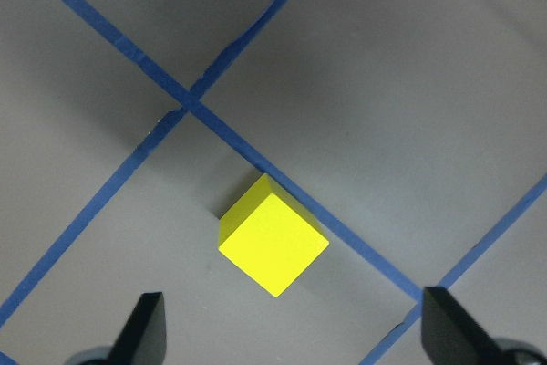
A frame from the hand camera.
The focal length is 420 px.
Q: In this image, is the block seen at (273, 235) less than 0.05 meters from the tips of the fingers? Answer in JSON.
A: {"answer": false}
